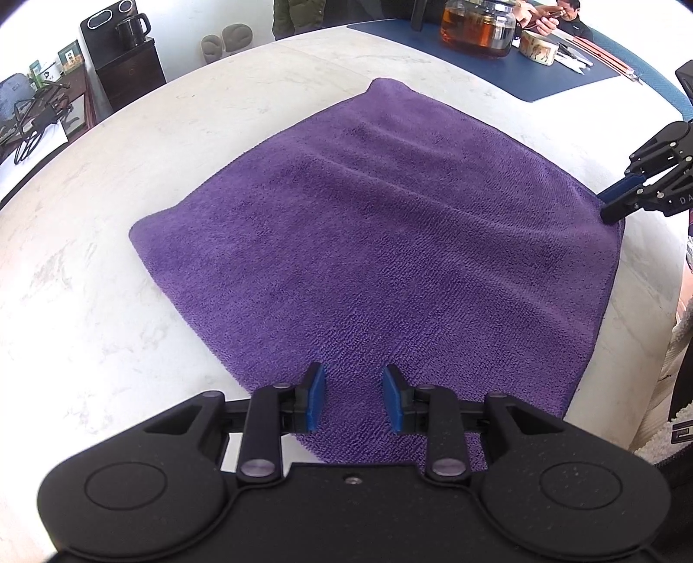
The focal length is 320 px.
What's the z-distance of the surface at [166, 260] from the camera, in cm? The depth is 19.0 centimetres.
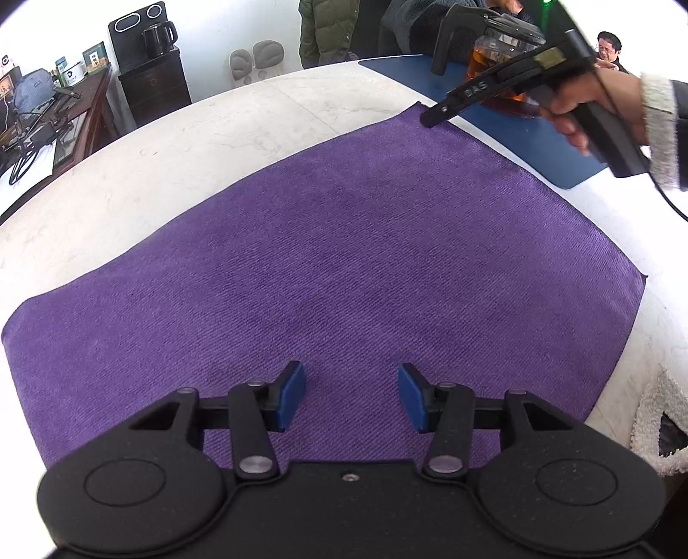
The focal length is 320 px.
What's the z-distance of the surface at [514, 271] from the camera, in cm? The depth is 19.6 centimetres.
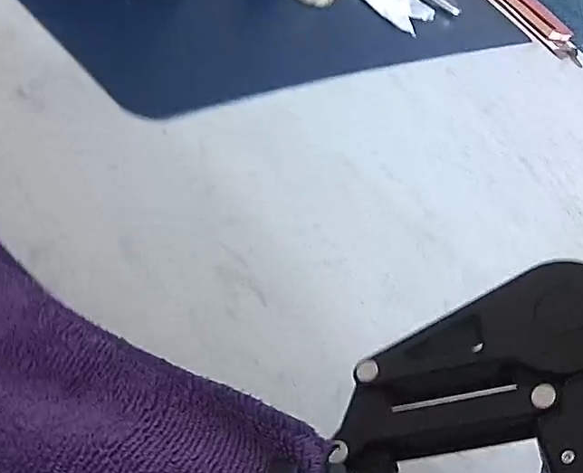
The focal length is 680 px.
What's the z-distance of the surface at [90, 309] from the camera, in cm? The depth is 22.6 centimetres.
